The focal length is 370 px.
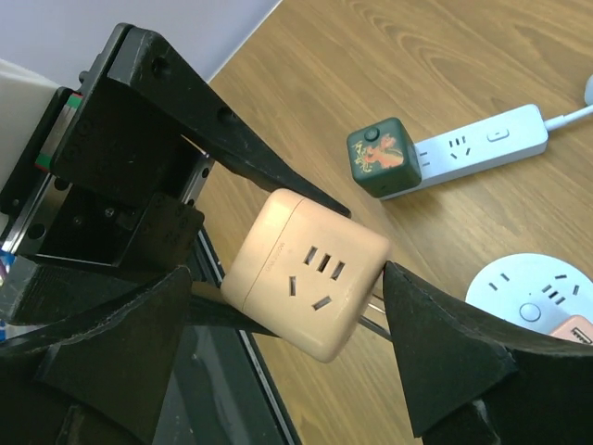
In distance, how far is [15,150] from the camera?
0.125 m

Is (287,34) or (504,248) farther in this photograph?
(287,34)

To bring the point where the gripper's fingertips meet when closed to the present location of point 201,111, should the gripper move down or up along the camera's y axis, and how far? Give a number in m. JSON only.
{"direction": "up", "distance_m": 0.066}

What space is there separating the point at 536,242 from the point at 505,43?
0.225 metres

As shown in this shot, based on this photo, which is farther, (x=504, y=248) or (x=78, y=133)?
(x=504, y=248)

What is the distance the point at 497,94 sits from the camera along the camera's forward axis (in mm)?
388

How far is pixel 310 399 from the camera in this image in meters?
0.411

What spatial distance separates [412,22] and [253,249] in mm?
444

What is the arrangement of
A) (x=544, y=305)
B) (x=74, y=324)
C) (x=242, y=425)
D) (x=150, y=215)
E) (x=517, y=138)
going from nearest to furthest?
(x=74, y=324) < (x=150, y=215) < (x=544, y=305) < (x=517, y=138) < (x=242, y=425)

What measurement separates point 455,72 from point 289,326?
392 mm

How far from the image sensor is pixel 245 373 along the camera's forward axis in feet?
1.525

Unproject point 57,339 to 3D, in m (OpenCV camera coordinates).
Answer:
(-0.052, 0.025, 0.078)

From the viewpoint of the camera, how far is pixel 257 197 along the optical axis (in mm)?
534

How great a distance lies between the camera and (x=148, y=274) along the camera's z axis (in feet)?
0.590

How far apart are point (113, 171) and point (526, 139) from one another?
0.348m

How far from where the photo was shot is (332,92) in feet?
1.670

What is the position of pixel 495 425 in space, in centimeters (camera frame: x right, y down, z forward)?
(3.7, 3.7, 6.7)

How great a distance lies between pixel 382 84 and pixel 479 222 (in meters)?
0.218

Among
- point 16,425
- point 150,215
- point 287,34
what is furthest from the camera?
point 287,34

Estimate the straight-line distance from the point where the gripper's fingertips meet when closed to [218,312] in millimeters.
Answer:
41

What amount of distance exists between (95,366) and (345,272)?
0.093m

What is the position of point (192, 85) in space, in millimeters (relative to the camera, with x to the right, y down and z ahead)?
(-42, -56, 146)

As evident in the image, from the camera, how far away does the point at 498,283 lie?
0.317 metres

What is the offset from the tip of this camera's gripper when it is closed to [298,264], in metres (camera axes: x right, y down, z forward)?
(0.005, -0.003, 0.004)

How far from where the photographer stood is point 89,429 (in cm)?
7.8

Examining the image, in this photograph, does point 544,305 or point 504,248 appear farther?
point 504,248

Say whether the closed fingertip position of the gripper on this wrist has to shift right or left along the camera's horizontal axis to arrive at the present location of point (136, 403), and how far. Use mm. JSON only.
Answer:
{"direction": "left", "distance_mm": 40}
